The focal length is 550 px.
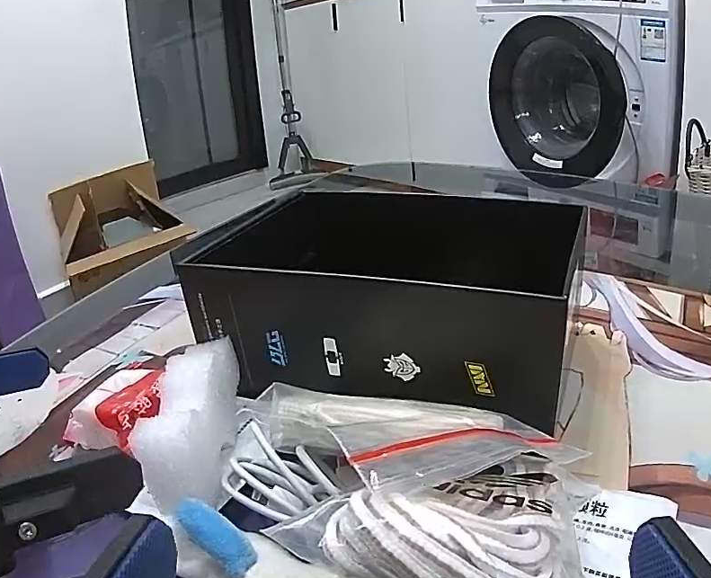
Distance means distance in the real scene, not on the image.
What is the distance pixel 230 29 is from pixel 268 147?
0.62 m

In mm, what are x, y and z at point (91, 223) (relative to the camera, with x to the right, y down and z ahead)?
(-698, -192, 1338)

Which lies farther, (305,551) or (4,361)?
(4,361)

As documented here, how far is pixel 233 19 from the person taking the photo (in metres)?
2.29

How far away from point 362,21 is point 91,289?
1.46 m

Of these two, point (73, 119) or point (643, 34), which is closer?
point (643, 34)

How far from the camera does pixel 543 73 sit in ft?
4.77

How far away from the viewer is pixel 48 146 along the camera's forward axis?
1397 millimetres

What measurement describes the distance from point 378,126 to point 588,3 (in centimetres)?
108.0

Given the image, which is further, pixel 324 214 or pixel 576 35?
pixel 576 35

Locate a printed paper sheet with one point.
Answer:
(621, 539)

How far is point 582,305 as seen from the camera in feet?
1.08

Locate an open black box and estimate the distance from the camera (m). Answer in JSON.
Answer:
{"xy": [385, 295], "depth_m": 0.220}

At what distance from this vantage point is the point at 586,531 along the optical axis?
169 mm

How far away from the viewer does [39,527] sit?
4.50 inches

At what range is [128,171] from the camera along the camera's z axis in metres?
1.51

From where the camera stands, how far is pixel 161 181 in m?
2.34

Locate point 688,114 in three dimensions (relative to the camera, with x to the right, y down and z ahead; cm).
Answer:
(80.9, -46.8, 114.9)

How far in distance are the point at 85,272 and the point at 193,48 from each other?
1.46m
